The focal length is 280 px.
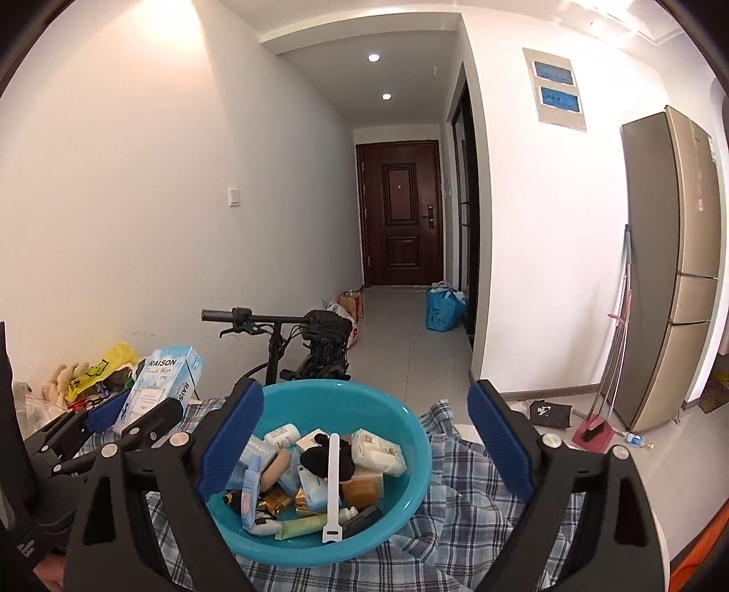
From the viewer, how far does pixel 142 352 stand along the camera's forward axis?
741 mm

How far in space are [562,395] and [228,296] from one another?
83.51 inches

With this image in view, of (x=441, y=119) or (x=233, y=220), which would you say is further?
(x=441, y=119)

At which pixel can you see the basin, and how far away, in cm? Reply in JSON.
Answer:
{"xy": [409, 501], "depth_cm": 24.7}

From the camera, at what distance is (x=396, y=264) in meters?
4.18

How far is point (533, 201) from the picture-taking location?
46.65 inches

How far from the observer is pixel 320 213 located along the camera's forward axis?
8.148 ft

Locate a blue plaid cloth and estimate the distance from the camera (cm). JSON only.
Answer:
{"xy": [477, 524], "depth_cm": 25.5}

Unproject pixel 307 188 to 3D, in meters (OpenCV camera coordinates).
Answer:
(-0.459, -0.959, 2.153)

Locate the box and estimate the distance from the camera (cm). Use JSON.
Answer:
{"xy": [165, 388], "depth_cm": 15.6}

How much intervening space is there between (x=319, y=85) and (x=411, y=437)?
2.93m

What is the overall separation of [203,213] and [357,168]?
10.731ft

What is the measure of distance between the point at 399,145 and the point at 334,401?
4.03 m

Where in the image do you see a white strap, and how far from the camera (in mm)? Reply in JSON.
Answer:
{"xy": [333, 483], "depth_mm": 280}

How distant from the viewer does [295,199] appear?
1.96 m

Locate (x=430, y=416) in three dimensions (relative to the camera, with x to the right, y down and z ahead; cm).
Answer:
(12.6, 20.8, 48.2)

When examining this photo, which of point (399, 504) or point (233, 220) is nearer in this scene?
point (399, 504)

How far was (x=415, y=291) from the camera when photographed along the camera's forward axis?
13.164ft

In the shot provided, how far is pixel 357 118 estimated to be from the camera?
125.28 inches

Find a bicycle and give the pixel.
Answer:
[282,327]

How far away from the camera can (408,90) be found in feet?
7.47

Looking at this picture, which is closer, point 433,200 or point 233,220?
point 233,220
